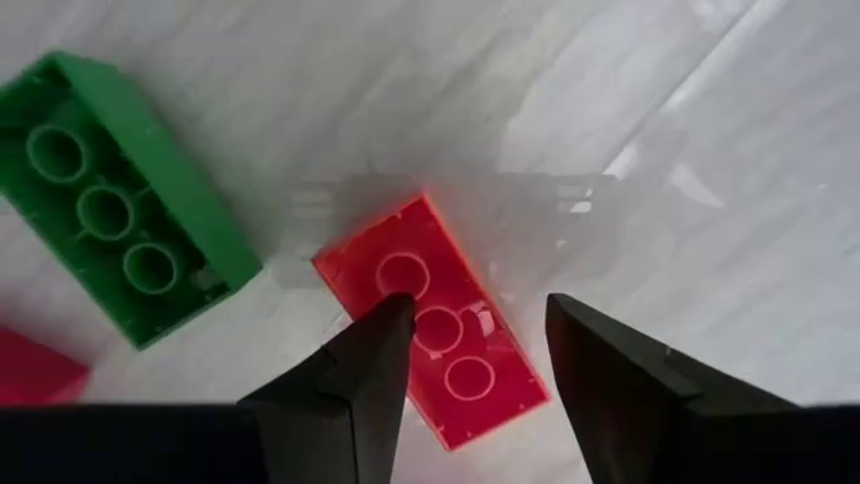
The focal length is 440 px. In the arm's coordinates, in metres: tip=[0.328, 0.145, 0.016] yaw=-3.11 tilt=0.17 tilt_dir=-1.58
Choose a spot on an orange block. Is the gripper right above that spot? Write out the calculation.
Orange block: at (433, 323)
Going straight down, the gripper lands at: (472, 315)
Error right in the picture: about -0.010 m
Error up in the picture: about -0.002 m
Picture right, in the arm's axes = (cos(yaw), sin(yaw)) = (cos(-3.11), sin(-3.11)) = (-1.000, -0.032)
Picture up, in the arm's axes = (-sin(yaw), cos(yaw)) = (0.032, -1.000)
Move = error right * picture right + error up * picture up = -0.010 * (-1.000, -0.032) + (-0.002) * (0.032, -1.000) = (0.010, 0.002) m
New position = tip + move = (0.328, 0.145) + (0.010, 0.002) = (0.338, 0.147) m
Length of the move = sqrt(0.010^2 + 0.002^2) = 0.010 m
Lined up (within 0.02 m)? 0.010 < 0.02, so yes
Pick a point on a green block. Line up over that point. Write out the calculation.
Green block: at (121, 195)
Going straight down, the gripper lands at: (472, 315)
Error right in the picture: about -0.077 m
Error up in the picture: about 0.030 m
Picture right, in the arm's axes = (cos(yaw), sin(yaw)) = (cos(-3.11), sin(-3.11)) = (-1.000, -0.032)
Picture up, in the arm's axes = (-sin(yaw), cos(yaw)) = (0.032, -1.000)
Move = error right * picture right + error up * picture up = -0.077 * (-1.000, -0.032) + 0.030 * (0.032, -1.000) = (0.078, -0.028) m
New position = tip + move = (0.328, 0.145) + (0.078, -0.028) = (0.406, 0.117) m
Length of the move = sqrt(0.078^2 + (-0.028)^2) = 0.083 m
Already lined up (within 0.02 m)? 0.083 >= 0.02, so no
